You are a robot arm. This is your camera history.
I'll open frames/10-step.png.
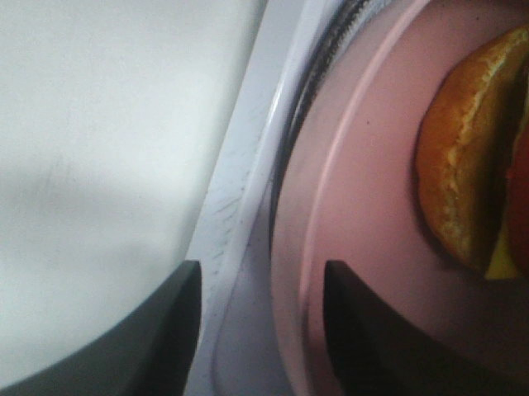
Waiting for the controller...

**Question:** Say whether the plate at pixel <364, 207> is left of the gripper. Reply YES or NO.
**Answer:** NO

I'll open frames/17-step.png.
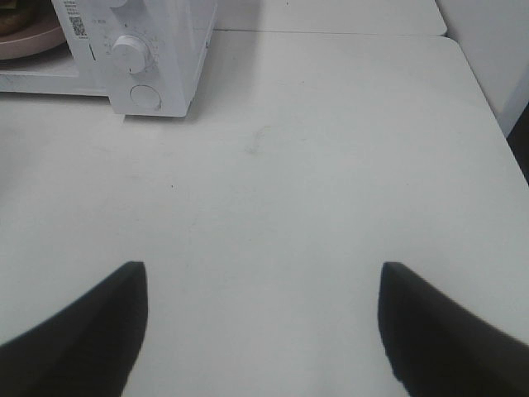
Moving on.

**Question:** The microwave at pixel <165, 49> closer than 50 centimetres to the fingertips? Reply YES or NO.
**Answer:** YES

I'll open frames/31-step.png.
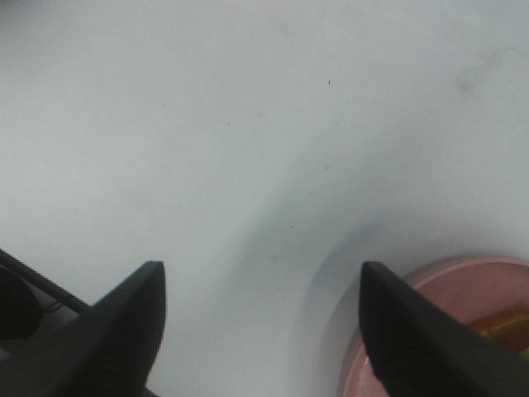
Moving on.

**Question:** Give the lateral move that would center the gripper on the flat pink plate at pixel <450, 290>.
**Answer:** right by 13.6 centimetres

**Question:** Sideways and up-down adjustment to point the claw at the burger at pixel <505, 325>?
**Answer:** right by 16.8 centimetres, down by 12.1 centimetres

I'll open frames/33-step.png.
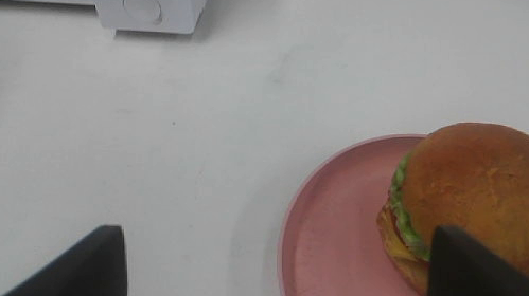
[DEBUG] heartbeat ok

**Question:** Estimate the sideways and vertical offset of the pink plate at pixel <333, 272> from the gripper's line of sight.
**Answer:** right by 4.1 centimetres, down by 15.5 centimetres

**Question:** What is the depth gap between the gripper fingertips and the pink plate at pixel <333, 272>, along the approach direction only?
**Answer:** ~20.5 centimetres

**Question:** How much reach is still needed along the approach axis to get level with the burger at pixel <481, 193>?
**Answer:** ~14.9 centimetres

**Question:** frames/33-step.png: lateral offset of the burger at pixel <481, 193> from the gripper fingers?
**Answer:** right by 11.1 centimetres

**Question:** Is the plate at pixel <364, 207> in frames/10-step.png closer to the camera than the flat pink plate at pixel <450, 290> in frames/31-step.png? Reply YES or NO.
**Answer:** YES

